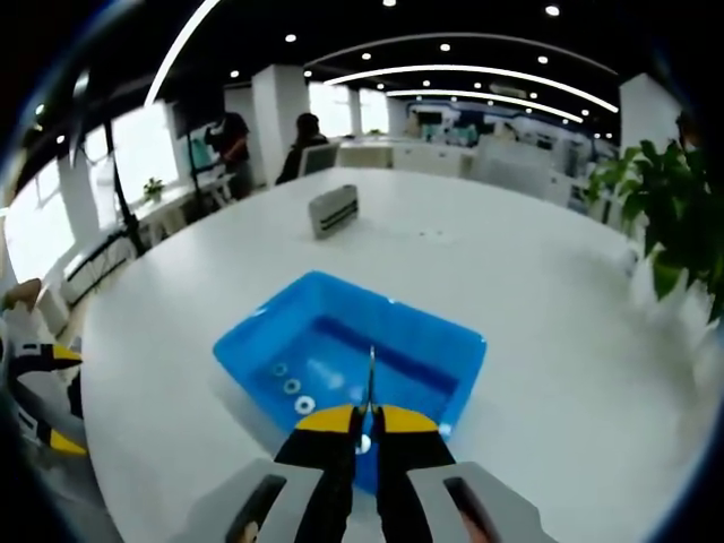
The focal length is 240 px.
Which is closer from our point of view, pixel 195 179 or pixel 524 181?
pixel 524 181

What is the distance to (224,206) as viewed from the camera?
6.210 ft

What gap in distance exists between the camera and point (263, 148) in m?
3.360

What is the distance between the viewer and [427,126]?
167.52 inches

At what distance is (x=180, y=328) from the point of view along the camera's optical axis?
242 millimetres

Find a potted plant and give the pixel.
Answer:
(668, 215)

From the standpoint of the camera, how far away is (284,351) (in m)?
0.213

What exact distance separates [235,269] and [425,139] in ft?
17.954

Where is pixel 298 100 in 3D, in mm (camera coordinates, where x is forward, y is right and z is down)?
(2971, -1128, -3139)

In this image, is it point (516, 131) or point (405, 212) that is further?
point (516, 131)

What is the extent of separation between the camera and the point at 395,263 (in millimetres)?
331

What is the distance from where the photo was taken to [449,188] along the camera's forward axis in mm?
659

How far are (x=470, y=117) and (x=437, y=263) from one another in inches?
219.10

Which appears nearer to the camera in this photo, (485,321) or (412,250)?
(485,321)

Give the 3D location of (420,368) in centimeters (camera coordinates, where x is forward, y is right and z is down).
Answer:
(18.9, 4.6, 6.8)

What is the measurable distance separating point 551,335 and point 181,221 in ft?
9.940

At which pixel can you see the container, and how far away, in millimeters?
(352, 352), 210 millimeters

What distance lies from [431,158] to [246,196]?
2.033 m

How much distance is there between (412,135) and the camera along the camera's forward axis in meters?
4.483
